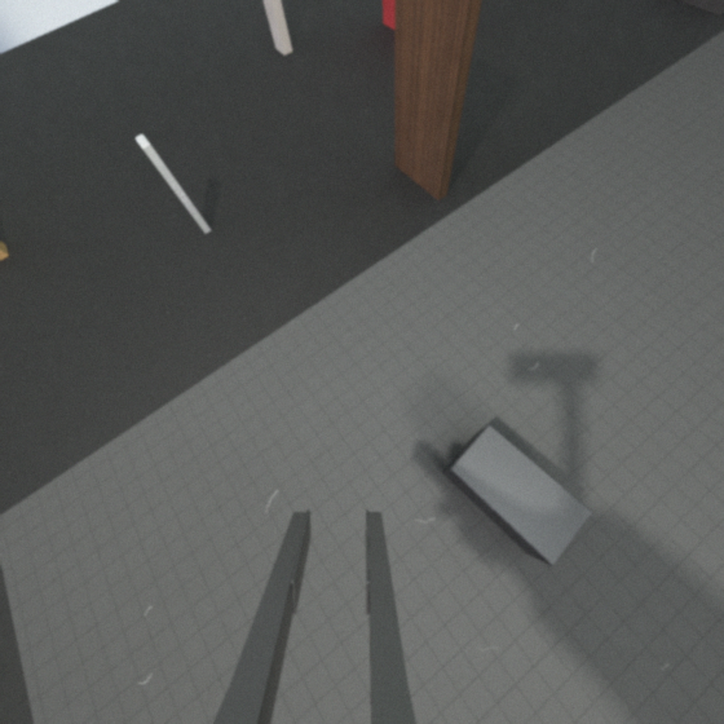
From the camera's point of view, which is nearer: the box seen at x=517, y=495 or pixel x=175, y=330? the box seen at x=517, y=495
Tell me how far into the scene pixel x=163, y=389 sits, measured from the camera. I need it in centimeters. approximately 132.6 centimeters
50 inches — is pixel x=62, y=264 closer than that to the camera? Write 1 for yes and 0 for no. 0
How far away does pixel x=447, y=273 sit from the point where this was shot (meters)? approximately 0.334 meters
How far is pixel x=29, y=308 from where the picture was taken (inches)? approximately 61.3 inches
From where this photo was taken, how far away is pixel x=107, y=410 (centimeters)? approximately 131.5 centimeters
